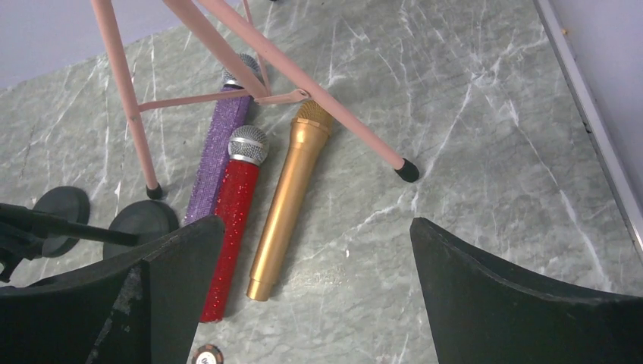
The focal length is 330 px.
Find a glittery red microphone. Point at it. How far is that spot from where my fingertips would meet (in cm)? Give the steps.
Where the fingertips would meet: at (314, 222), depth ≈ 14.9 cm
Glittery red microphone: at (249, 140), depth ≈ 38.9 cm
Ahead = object depth - fingertip depth = 38.9 - 14.9 = 24.0 cm
Right of the fingertips ≈ -8.7 cm
Down from the fingertips ≈ -6.6 cm
Total distance = √(ahead² + right² + down²) = √(24.0² + (-8.7)² + (-6.6)²) = 26.4 cm
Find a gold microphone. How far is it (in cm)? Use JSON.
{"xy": [311, 125], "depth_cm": 37.3}
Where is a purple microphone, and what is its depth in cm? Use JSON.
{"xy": [230, 110], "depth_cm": 42.7}
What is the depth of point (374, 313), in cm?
33.5
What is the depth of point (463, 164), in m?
0.35
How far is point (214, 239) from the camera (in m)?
0.14
